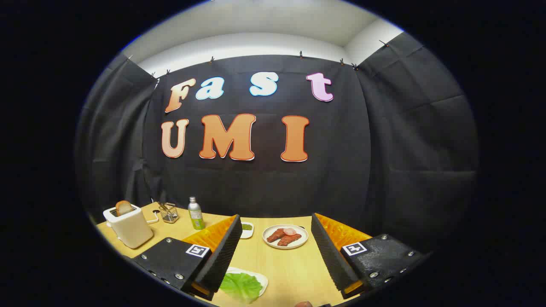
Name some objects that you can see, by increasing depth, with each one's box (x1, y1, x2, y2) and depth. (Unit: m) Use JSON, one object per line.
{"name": "green labelled bottle", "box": [188, 197, 205, 230], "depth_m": 0.506}
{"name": "metal wire rack", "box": [160, 203, 179, 223], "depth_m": 0.508}
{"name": "brown cooked meat", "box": [267, 228, 286, 243], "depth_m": 0.515}
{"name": "white round plate", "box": [262, 224, 308, 249], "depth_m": 0.557}
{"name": "orange letter", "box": [165, 78, 196, 113], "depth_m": 0.792}
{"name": "blue letter", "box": [195, 77, 224, 100], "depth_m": 0.792}
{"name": "orange letter", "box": [199, 114, 256, 161], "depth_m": 0.794}
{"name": "blue letter", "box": [250, 72, 279, 96], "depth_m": 0.795}
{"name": "pink letter", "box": [306, 73, 334, 102], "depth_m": 0.804}
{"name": "orange letter", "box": [161, 119, 189, 158], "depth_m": 0.808}
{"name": "orange letter", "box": [281, 116, 309, 162], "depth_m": 0.809}

